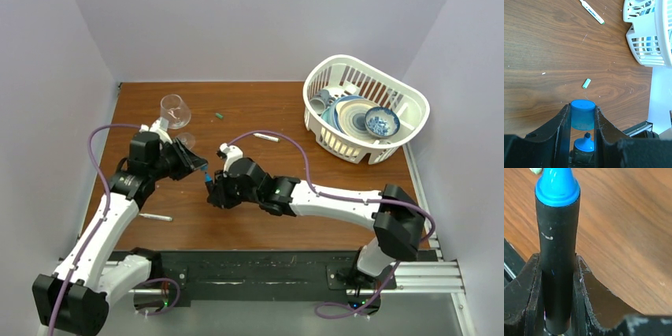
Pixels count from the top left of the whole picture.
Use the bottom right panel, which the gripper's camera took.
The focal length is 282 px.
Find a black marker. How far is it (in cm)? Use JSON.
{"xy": [557, 257], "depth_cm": 11.0}
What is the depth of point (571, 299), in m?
0.126
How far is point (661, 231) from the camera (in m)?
0.263
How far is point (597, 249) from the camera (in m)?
0.296
